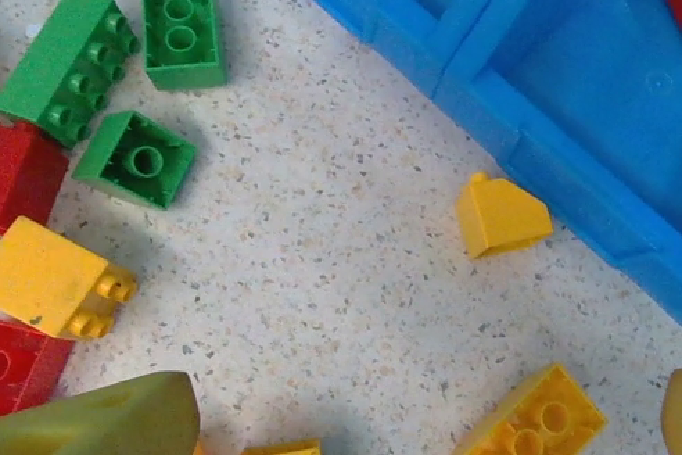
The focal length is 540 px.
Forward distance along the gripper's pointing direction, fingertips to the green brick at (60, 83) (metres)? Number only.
0.148
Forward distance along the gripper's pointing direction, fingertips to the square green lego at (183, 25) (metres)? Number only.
0.187
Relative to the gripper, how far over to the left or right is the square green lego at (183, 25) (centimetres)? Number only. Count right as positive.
-11.1
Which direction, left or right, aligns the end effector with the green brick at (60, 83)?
left
